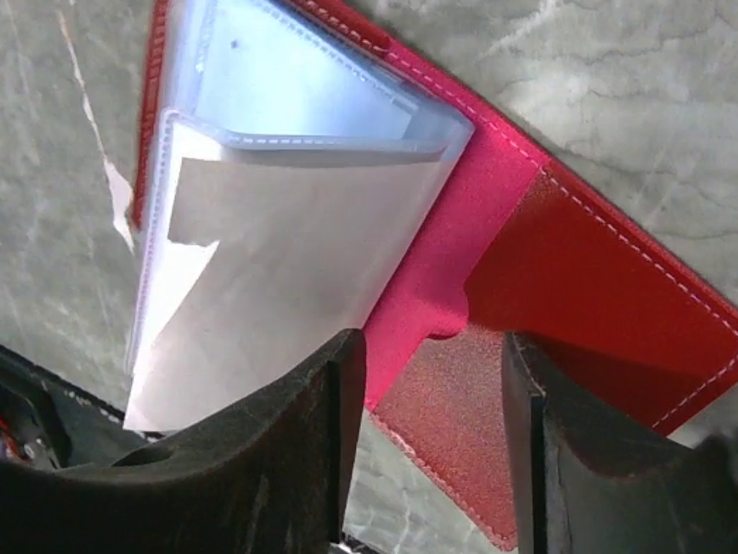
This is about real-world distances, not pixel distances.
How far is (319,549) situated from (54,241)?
24.4 cm

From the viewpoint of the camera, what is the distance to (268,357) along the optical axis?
0.160 metres

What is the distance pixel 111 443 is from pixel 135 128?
21.1cm

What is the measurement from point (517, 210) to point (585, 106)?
1.07 inches

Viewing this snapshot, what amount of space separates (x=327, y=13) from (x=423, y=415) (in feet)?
0.361

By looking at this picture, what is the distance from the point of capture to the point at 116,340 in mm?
302

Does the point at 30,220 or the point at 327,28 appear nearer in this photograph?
the point at 327,28

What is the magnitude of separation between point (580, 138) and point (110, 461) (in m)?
0.345

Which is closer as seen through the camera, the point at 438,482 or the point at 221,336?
the point at 221,336

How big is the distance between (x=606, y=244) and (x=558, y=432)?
0.056 meters

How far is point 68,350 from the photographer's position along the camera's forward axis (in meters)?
0.347

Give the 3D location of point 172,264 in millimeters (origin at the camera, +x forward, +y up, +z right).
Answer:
(134, 3, -40)

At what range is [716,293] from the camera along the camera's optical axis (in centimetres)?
11.3

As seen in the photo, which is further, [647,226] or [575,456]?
[647,226]

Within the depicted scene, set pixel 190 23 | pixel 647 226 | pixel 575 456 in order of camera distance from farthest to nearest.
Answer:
pixel 190 23, pixel 647 226, pixel 575 456

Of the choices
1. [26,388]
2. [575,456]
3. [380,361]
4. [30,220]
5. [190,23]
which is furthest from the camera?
[26,388]

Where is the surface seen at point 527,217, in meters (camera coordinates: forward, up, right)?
(0.132, 0.013, 0.035)

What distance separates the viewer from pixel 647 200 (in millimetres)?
115

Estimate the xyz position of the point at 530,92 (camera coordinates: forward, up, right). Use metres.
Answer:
(0.122, 0.038, 0.033)

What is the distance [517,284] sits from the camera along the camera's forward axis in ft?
0.458

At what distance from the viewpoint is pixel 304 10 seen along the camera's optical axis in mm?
138

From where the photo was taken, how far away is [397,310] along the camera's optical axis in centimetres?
16.8

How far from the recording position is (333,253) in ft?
0.469
